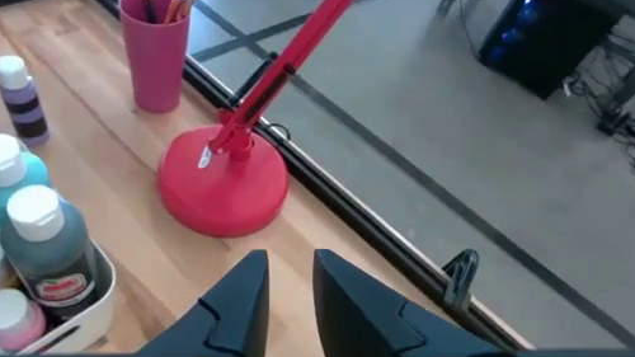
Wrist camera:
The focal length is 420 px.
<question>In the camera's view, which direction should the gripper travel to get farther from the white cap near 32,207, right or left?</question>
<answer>right</answer>
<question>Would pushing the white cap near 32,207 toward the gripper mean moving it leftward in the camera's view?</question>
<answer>no</answer>
